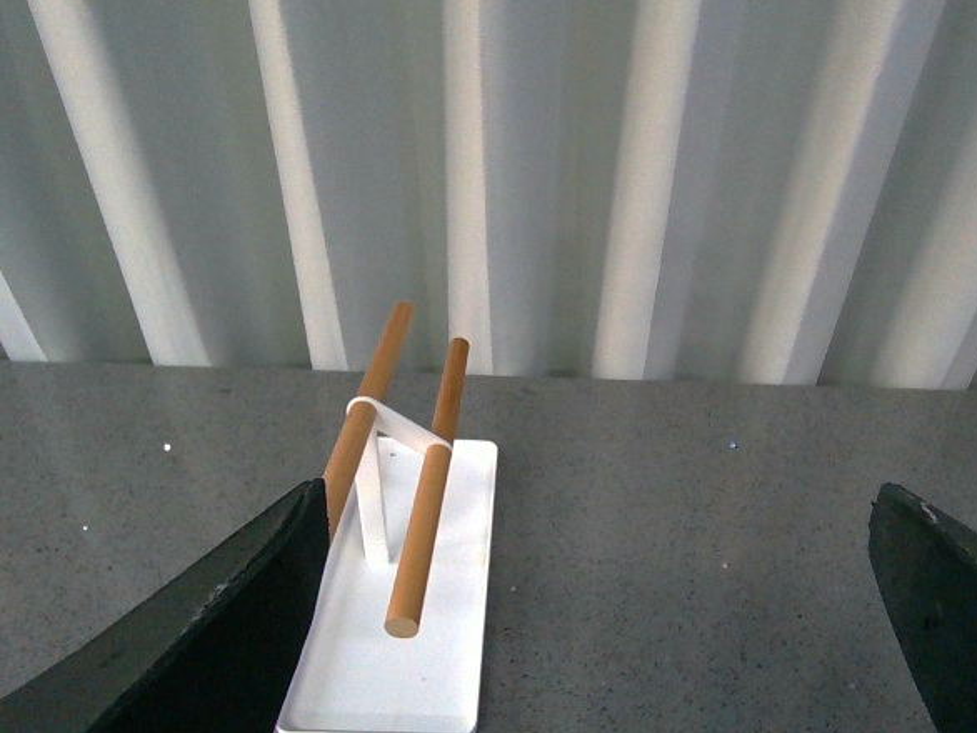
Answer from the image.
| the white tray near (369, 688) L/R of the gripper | left |
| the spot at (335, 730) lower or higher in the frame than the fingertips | lower |
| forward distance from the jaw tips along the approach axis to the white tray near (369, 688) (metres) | 0.156 |
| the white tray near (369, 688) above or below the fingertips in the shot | below |
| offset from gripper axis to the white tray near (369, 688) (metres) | left by 0.101, down by 0.274 |
